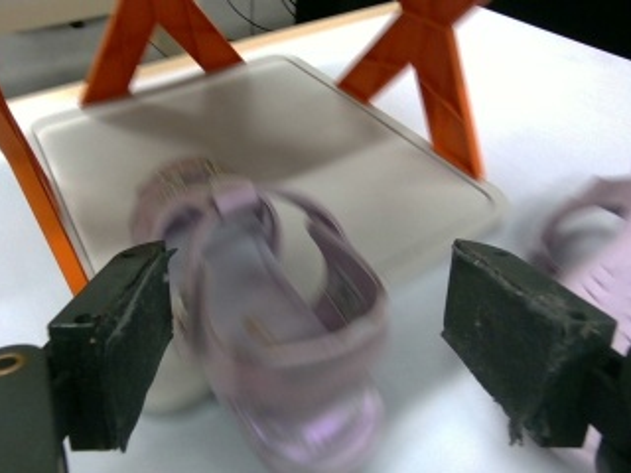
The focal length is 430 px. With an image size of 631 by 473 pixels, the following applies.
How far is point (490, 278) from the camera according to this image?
0.09 m

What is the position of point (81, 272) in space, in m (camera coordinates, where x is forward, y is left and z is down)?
(0.165, 0.095, 0.015)

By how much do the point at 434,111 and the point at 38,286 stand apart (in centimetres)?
25.9

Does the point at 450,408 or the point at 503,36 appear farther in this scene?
the point at 503,36

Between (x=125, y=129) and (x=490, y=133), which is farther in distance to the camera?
(x=490, y=133)

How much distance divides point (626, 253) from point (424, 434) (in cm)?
11.0

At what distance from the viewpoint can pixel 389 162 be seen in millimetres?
295

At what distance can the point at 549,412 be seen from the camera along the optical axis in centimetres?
7.6

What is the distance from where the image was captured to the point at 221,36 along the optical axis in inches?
14.00

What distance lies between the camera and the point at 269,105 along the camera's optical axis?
0.34 m

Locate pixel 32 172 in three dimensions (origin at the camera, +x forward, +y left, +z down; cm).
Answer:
(15.7, 11.1, -2.5)

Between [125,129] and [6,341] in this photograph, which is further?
[125,129]

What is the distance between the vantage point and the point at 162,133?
302mm

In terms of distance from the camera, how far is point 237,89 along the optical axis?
35.3 cm

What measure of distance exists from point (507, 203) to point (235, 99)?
0.21 meters

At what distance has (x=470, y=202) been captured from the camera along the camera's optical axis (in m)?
0.27

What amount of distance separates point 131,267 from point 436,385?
0.515 ft
